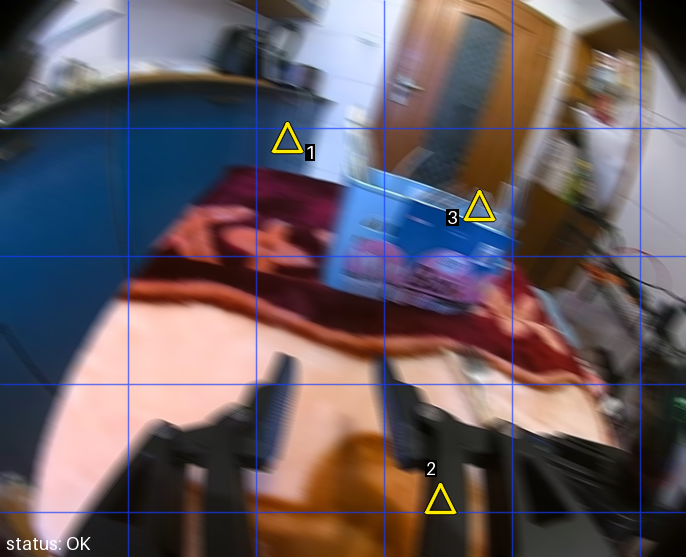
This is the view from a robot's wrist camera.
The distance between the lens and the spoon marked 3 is 204 millimetres.
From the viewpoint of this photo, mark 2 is 44 millimetres away.
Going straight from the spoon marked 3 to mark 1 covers 1114 millimetres.
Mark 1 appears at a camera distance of 1047 millimetres.
